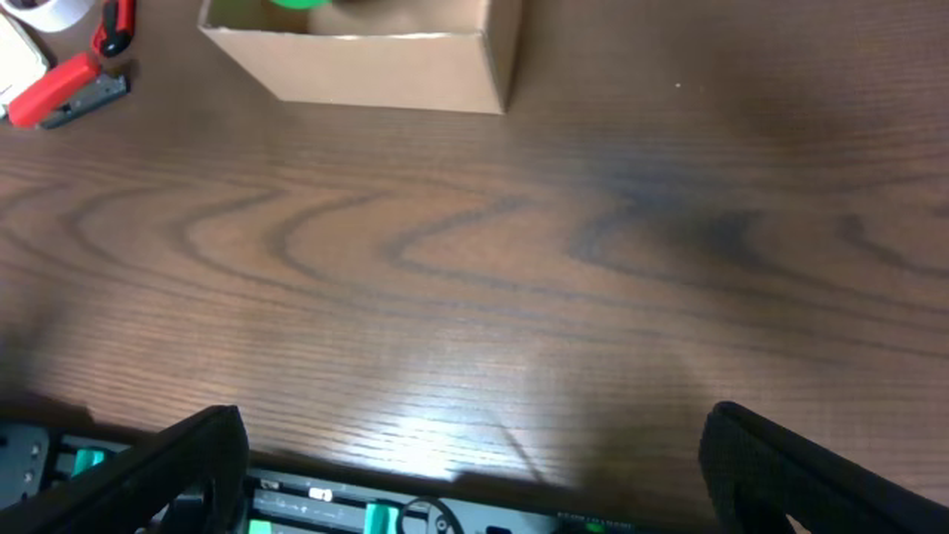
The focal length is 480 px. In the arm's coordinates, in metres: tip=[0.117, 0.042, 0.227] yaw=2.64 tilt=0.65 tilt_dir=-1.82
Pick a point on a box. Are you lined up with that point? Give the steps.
Box: pixel (361, 52)
Spot straight below the gripper: (537, 385)
Gap right in the image ~ -0.101 m
Gap up in the image ~ 0.206 m
Image right, in the arm's axes = (cos(yaw), sin(yaw)) = (cos(2.64), sin(2.64)) = (-0.877, 0.481)
Image up, in the arm's axes = (-sin(yaw), cos(yaw)) = (-0.481, -0.877)
Move = gap right * image right + gap up * image up = -0.101 * (-0.877, 0.481) + 0.206 * (-0.481, -0.877) = (-0.011, -0.229) m
Goal = tip + move = (0.117, 0.042) + (-0.011, -0.229) = (0.106, -0.187) m
Length of the move = sqrt((-0.011)**2 + (-0.229)**2) = 0.229 m
Lined up (within 0.02 m)? 0.229 >= 0.02, so no
